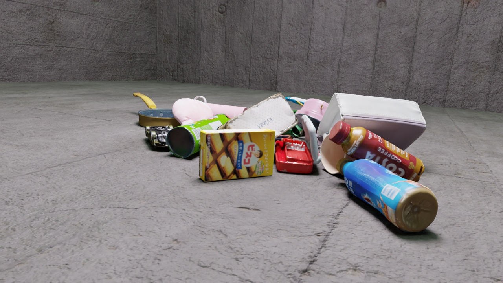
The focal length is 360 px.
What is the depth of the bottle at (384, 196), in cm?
56.4
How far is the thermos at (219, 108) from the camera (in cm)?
122.2
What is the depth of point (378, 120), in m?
0.768
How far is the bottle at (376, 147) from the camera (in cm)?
65.5
